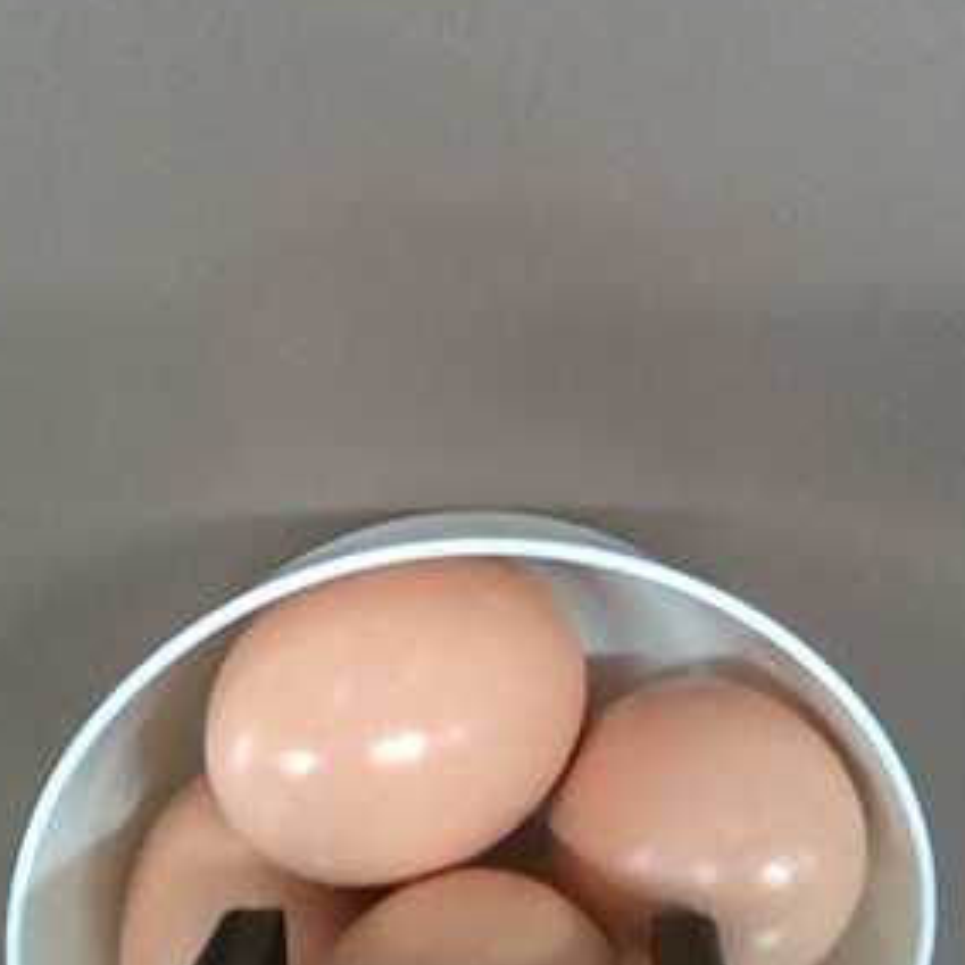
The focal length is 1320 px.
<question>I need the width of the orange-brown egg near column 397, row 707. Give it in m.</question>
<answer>About 0.048 m.</answer>
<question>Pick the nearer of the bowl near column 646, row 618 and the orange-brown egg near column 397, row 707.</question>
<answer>The orange-brown egg is nearer.</answer>
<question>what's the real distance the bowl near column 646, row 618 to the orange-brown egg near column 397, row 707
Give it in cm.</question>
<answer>That's roughly 4.8 cm.</answer>
